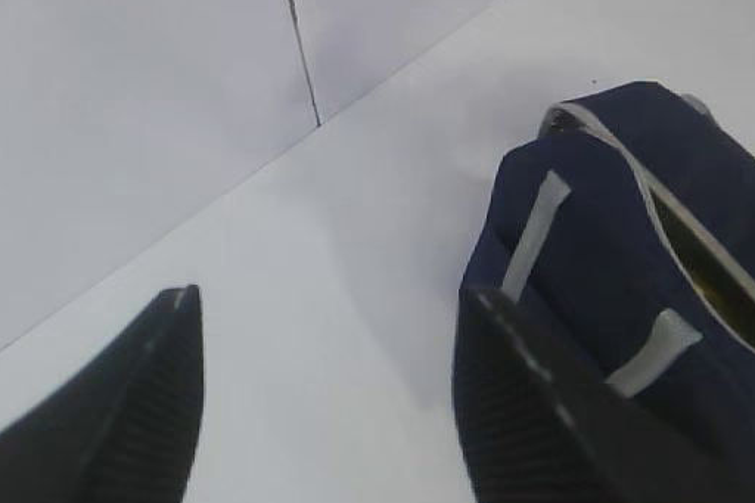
(1) Determine how far the end effector tips are from the bag at (625, 261). Measure in m. Tell me briefly.
Solution: 0.319 m in a straight line.
